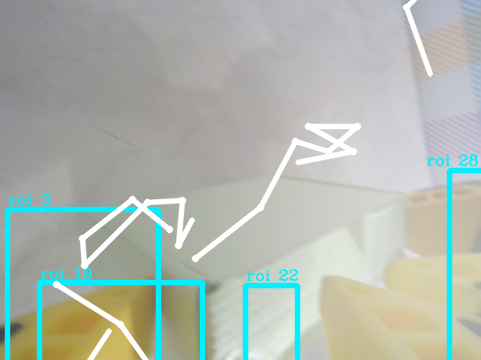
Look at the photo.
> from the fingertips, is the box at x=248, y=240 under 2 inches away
yes
